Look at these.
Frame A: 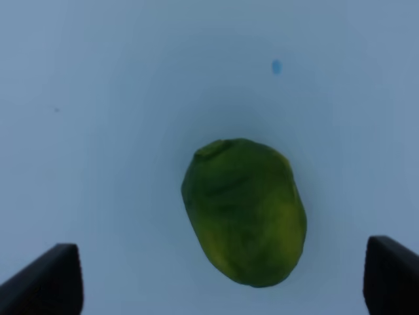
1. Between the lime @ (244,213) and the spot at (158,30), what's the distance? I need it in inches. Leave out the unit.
4.9
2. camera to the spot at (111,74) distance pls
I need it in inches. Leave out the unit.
9.4
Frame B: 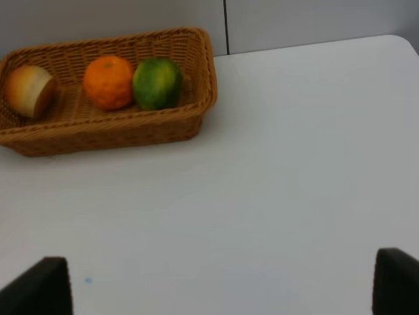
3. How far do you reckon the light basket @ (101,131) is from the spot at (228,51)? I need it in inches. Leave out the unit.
11.1
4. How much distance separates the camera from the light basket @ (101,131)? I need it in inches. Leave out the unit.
20.3
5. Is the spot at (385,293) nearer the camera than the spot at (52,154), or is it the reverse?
spot at (385,293)
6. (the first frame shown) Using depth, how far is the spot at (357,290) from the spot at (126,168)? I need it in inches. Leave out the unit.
7.6
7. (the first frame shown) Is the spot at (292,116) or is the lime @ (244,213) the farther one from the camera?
spot at (292,116)
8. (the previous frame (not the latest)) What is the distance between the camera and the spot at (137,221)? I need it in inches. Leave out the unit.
10.0
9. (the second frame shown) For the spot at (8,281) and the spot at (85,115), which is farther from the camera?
spot at (85,115)
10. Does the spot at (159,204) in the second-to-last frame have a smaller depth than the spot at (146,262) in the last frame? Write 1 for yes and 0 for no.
1
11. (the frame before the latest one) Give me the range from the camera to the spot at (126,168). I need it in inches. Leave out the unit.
9.8
